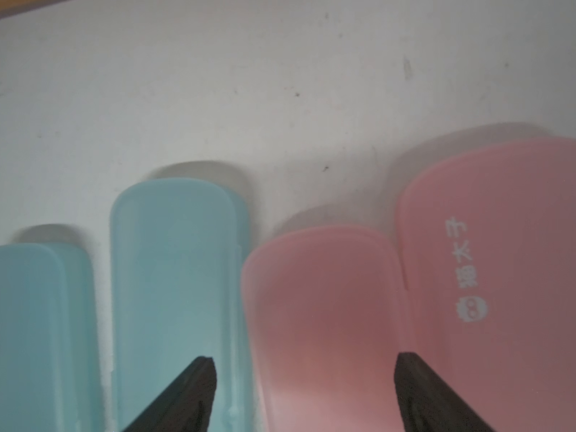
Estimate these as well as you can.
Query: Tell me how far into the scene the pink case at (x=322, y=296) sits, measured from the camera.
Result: 11.6 centimetres
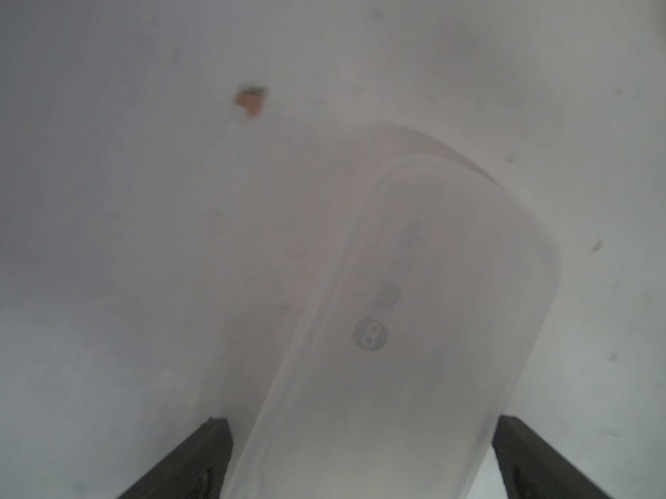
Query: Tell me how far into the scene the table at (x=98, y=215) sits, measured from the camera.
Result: 9.1 centimetres
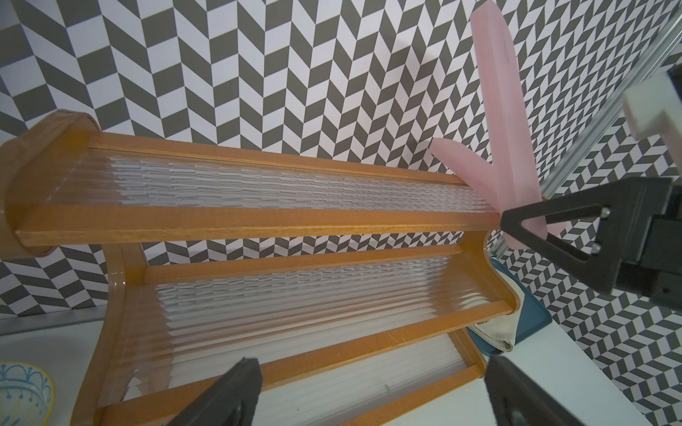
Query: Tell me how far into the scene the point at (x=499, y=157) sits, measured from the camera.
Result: 25.1 centimetres
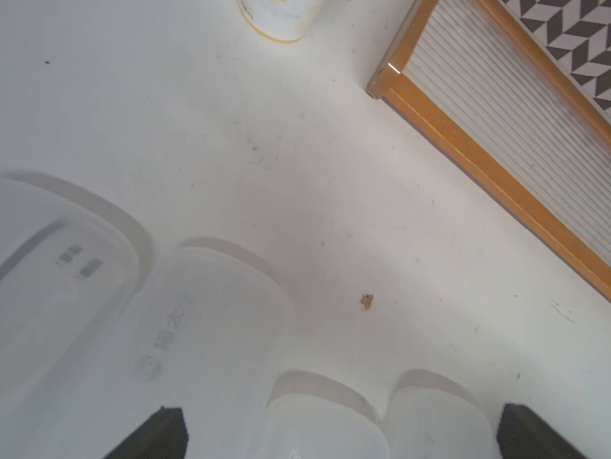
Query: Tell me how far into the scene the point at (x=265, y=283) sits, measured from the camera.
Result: 19.8 centimetres
